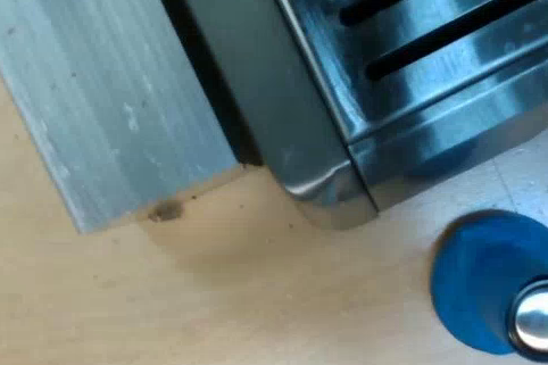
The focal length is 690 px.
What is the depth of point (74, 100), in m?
0.18
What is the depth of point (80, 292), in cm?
24.4
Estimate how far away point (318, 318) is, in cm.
24.8
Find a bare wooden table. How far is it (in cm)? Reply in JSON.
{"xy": [151, 359], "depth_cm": 25.0}
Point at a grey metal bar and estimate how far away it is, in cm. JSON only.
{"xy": [106, 98], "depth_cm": 18.2}
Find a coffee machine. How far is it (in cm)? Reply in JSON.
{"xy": [288, 109], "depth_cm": 17.8}
